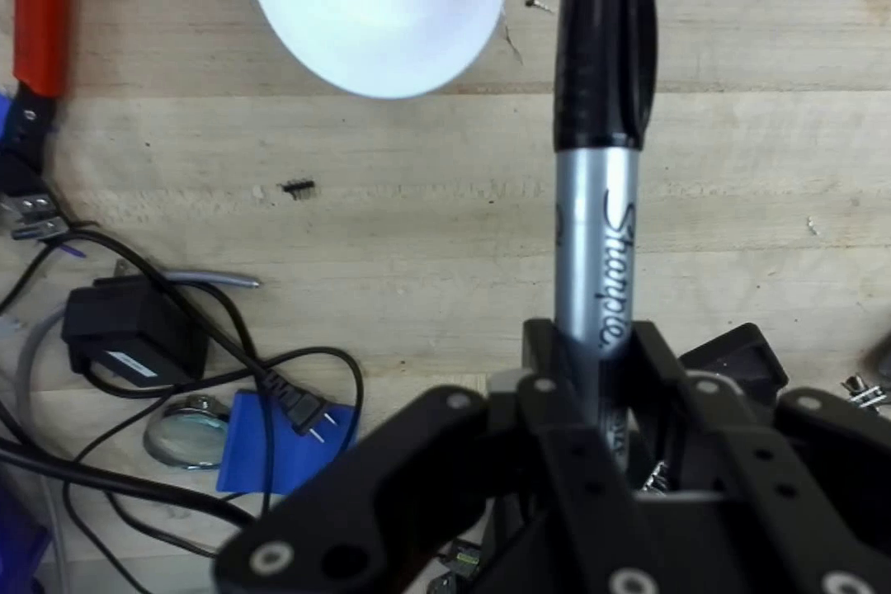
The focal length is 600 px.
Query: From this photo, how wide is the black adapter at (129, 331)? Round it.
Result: roughly 7 cm
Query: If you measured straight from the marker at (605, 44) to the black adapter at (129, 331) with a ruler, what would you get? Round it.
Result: roughly 26 cm
